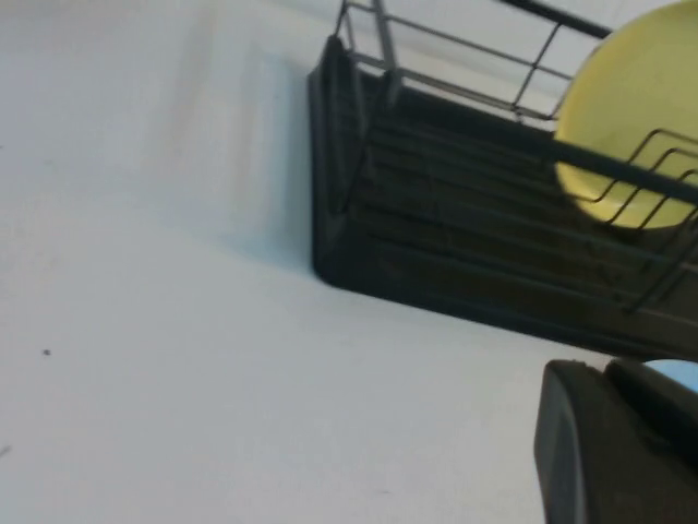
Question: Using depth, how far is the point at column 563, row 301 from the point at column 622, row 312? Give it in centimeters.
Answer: 4.6

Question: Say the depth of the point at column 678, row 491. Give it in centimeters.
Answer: 8.1

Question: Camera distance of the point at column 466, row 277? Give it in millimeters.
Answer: 446

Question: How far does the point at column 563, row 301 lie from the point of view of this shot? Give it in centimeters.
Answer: 46.0

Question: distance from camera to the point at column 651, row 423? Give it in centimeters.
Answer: 9.6

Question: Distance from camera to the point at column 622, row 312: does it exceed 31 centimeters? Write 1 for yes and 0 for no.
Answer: 1

